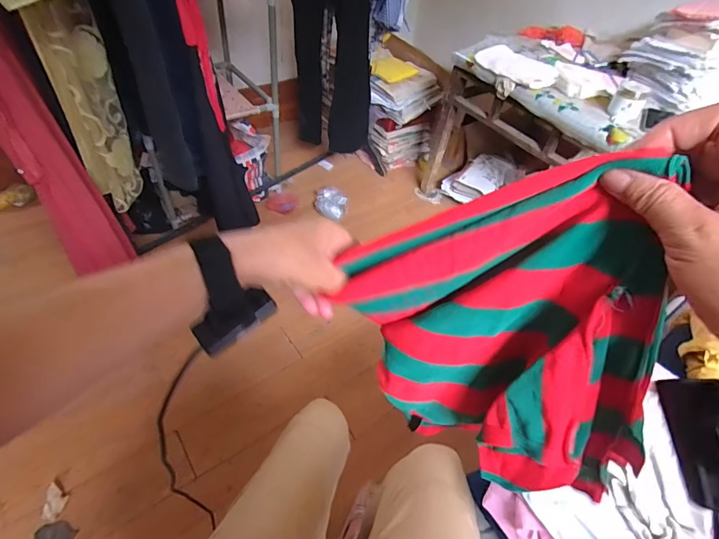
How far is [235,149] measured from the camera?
177.9 cm

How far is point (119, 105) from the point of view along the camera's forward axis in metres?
1.041

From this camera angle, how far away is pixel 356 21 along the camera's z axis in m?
1.397

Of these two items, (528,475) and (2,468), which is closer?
(528,475)

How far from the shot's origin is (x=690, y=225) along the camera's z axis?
205 millimetres

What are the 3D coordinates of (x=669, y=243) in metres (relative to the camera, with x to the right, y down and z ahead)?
(0.170, -0.015, 0.215)

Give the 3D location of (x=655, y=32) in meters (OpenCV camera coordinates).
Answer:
(0.955, -0.763, 1.265)

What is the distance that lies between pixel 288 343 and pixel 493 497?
3.285 feet

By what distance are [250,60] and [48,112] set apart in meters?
1.161

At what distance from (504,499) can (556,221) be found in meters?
0.407

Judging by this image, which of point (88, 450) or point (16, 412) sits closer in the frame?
point (16, 412)

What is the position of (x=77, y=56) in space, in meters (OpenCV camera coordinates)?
(-0.636, -0.481, 0.886)

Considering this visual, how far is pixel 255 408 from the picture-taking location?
1.166 m

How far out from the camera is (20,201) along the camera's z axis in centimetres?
172.2

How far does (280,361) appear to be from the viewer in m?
1.397

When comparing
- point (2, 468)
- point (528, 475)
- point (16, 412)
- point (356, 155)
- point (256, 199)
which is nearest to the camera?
point (16, 412)

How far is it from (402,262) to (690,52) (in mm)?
1457

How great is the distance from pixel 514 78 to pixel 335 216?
0.883 m

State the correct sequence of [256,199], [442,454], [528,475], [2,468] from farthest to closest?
[256,199] → [2,468] → [442,454] → [528,475]

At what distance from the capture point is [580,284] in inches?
10.93

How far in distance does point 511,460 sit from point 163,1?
100.4cm

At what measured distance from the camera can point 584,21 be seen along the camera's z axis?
2005 mm

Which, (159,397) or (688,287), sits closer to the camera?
(688,287)
